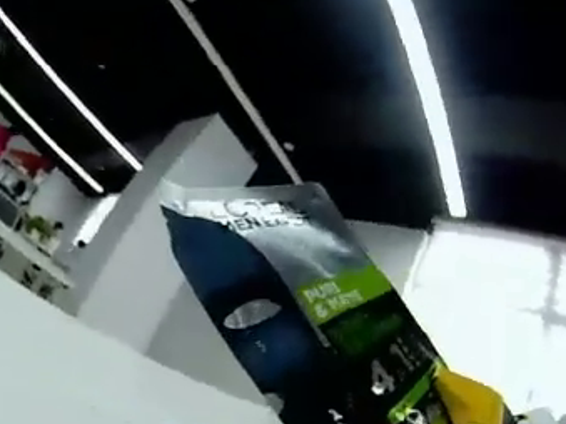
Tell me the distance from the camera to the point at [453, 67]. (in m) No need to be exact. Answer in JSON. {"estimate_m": 1.8}
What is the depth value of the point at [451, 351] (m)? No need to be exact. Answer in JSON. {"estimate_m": 2.1}
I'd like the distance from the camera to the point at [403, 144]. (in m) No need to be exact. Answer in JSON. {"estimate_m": 2.5}
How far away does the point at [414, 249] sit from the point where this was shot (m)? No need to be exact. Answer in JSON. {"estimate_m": 2.8}
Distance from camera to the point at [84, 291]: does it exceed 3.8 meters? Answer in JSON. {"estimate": false}
